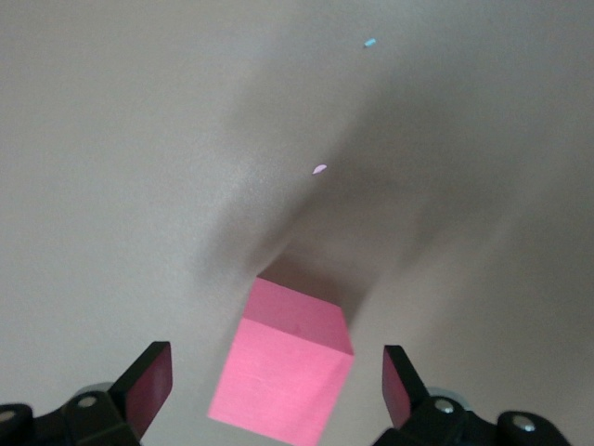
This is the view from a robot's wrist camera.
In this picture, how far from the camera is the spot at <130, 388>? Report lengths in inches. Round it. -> 5 inches
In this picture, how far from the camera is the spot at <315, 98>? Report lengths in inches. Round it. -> 8 inches
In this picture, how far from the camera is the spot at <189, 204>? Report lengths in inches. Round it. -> 9 inches
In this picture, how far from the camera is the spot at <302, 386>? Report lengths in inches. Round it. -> 7 inches
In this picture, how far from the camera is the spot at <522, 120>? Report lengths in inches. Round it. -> 8 inches
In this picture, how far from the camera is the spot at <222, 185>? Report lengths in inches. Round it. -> 9 inches
